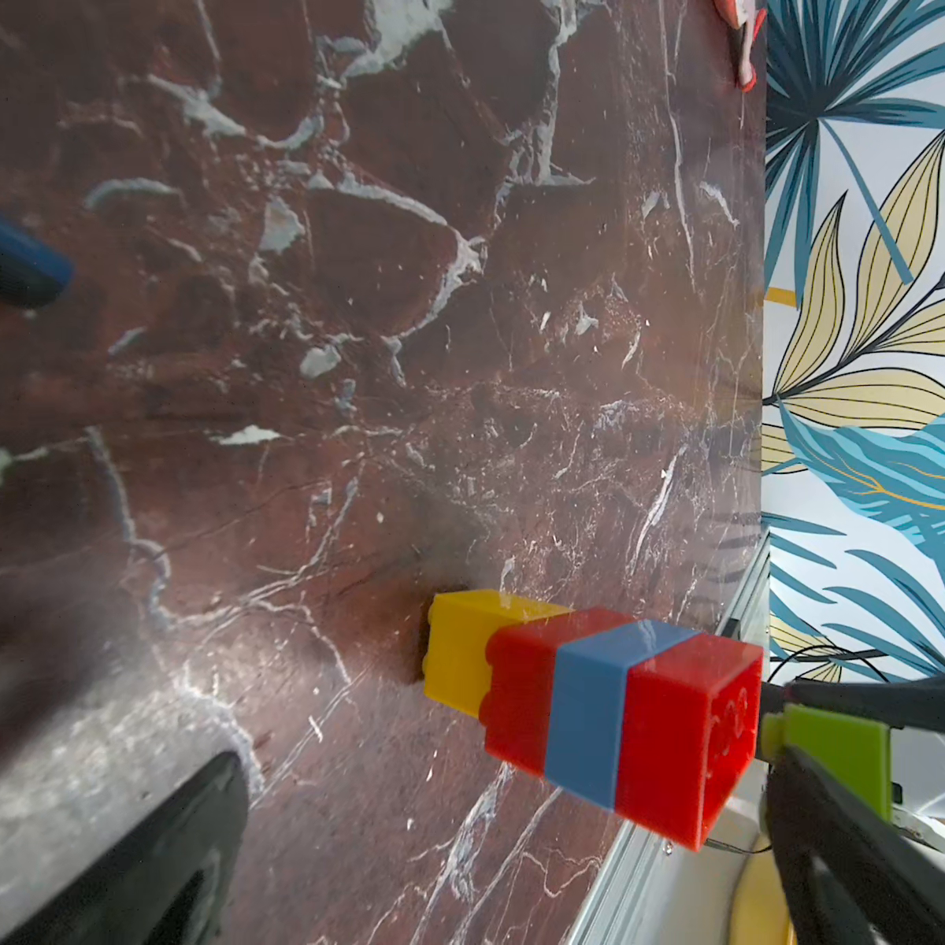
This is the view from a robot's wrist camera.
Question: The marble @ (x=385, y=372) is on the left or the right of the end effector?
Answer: For the marble @ (x=385, y=372), it's left.

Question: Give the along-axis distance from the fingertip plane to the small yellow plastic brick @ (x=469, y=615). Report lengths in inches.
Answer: 2.8 in more.

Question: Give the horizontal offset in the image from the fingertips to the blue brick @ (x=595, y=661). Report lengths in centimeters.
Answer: Roughly 2.1 cm to the right for the blue brick @ (x=595, y=661).

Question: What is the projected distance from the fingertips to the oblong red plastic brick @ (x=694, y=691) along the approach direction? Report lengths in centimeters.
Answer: Approximately 2.1 cm.

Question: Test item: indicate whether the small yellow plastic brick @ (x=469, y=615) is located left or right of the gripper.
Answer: Confirmed: left.

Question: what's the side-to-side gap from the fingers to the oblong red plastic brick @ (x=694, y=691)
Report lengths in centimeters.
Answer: Something like 4.1 cm to the right.

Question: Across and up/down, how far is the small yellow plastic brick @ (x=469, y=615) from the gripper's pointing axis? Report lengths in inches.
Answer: To line the gripper up with the small yellow plastic brick @ (x=469, y=615) in its own frame, it should move 0.5 in to the left and 1.1 in down.

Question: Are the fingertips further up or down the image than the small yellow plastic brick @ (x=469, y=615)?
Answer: In the image, the fingertips appear further down.

